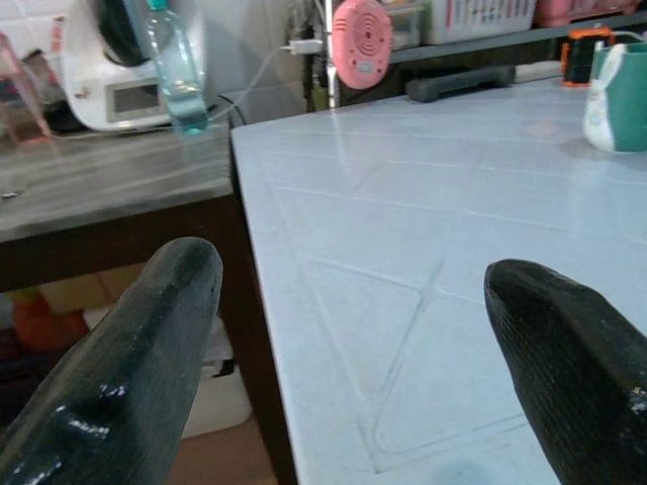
1. Measure how far the surface at [457, 155] and the surface at [399, 332] are from each other.
Options: 310 mm | 185 mm
310 mm
2. How far back from the lens is the surface at [616, 123]?
Options: 585 mm | 262 mm | 392 mm
392 mm
3. Compute the depth difference, the surface at [364, 47] minus the surface at [457, 155].
Options: 475 mm | 152 mm | 839 mm | 269 mm
269 mm
4. Is the surface at [632, 165] farther from the camera than the surface at [384, 456], or is it the other way around?
Options: the surface at [632, 165] | the surface at [384, 456]
the surface at [632, 165]
5. distance camera the surface at [442, 383]
Options: 127 mm | 362 mm | 180 mm | 255 mm
180 mm
6. The surface at [632, 165] to the surface at [384, 456], how far?
Options: 231 mm | 979 mm | 374 mm | 605 mm
374 mm
